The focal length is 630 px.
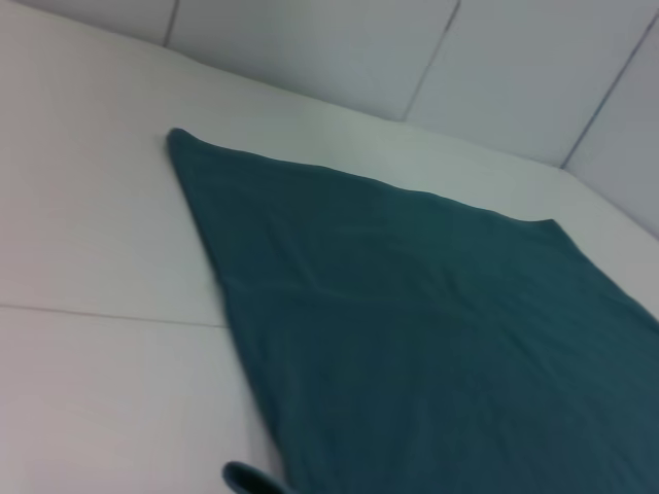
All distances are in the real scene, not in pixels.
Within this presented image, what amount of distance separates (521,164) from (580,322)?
0.55 metres

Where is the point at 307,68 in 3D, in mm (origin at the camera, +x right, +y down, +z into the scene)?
(-22, -269, 925)

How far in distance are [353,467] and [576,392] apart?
24.3 cm

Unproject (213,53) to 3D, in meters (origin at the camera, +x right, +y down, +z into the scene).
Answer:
(-0.150, -0.274, 0.871)

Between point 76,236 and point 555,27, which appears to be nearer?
point 76,236

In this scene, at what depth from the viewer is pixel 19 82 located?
58.1 centimetres

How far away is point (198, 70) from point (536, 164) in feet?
2.10

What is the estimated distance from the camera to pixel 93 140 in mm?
541

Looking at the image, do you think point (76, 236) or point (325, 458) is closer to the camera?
point (325, 458)

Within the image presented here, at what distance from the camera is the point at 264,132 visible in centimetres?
72.9

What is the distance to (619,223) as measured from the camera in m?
1.01

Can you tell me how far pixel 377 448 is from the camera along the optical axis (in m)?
0.35

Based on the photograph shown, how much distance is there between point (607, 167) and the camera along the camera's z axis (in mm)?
1127

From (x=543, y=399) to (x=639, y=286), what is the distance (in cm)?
39.7

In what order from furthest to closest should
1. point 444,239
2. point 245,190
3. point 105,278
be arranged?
point 444,239 → point 245,190 → point 105,278

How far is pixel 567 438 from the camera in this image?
1.417ft

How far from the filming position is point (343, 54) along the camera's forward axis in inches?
36.63
